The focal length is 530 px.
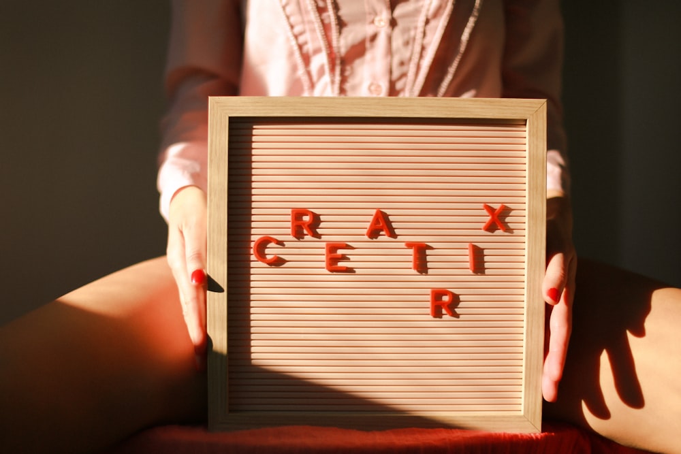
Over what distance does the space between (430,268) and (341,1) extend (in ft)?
1.34

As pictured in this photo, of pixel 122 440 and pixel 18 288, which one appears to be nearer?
pixel 122 440

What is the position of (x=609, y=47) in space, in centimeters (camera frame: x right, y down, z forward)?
(66, -44, 131)

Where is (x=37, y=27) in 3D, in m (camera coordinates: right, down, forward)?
(-0.67, -0.44, 1.19)

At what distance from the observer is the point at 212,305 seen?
0.55 m

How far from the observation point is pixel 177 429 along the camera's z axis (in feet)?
1.84

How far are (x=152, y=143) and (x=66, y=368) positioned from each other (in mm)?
848

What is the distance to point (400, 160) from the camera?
1.82 feet

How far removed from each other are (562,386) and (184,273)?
1.50 ft

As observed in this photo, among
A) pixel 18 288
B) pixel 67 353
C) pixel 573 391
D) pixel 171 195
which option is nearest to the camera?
pixel 67 353

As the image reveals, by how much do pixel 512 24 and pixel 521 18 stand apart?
0.06 ft

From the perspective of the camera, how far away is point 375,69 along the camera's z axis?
2.46 feet

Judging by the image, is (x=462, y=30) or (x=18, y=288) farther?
(x=18, y=288)

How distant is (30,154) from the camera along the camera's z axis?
1202mm

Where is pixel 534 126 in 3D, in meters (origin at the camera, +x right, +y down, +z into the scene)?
(0.20, -0.10, 0.55)

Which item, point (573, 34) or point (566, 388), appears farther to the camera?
point (573, 34)

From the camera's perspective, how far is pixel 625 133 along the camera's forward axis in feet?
4.39

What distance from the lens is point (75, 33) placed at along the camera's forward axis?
121cm

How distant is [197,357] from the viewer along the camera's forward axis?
1.93ft

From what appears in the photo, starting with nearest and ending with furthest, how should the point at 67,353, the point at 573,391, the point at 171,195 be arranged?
the point at 67,353 → the point at 573,391 → the point at 171,195

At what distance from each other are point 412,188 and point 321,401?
0.80 feet

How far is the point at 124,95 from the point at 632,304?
1111 millimetres

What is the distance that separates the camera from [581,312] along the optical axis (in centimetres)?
65
